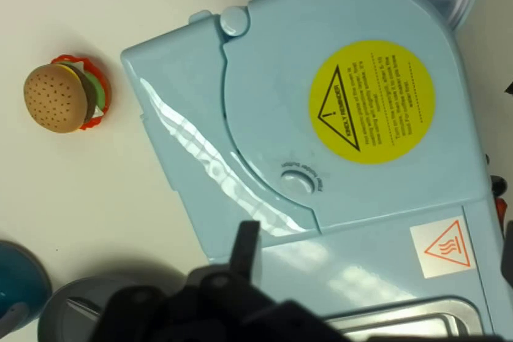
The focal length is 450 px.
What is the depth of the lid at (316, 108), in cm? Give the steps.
Actual size: about 17.5 cm
Endpoints: (155, 147), (462, 73)
Size in the image = sqrt((462 - 155)^2 + (147 - 73)^2) = 316 px
Depth = focal length * actual size / size in the image = 450 * 17.5 / 316 = 24.9 cm
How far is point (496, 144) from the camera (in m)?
0.443
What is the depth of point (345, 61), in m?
0.233
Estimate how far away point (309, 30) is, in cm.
23.1
